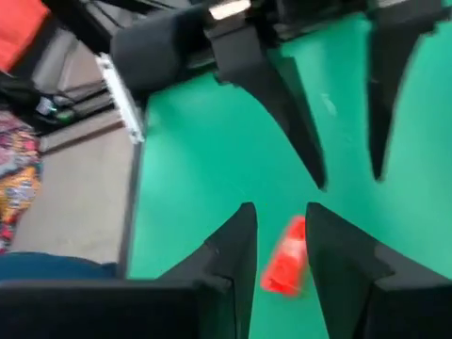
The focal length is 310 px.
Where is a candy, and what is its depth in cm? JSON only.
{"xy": [284, 258], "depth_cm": 31.6}
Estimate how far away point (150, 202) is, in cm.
45.2
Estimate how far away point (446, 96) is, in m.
0.35
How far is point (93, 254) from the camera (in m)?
1.52
